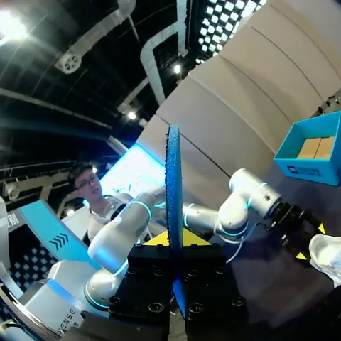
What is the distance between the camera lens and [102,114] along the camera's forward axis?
502.5 cm

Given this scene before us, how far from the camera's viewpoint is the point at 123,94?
5.032 meters

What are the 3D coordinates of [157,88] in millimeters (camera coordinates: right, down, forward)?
(-555, -3279, 5343)

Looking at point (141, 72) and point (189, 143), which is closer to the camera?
point (189, 143)

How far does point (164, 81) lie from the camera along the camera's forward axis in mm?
5381

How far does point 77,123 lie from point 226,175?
501.2cm

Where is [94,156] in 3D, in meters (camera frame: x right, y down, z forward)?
(-3.120, -0.578, 5.546)

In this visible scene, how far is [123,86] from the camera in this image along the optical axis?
473.9cm

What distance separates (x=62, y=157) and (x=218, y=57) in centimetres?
560.0

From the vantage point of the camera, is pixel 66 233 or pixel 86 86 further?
pixel 86 86

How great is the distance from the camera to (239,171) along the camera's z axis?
489 millimetres

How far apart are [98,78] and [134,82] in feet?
4.895

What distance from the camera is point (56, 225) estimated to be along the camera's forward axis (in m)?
1.853

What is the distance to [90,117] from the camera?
4.708 metres

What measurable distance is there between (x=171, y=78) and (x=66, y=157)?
5.138 meters

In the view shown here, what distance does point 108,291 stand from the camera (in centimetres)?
27.6

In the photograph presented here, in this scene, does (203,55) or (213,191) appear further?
(203,55)
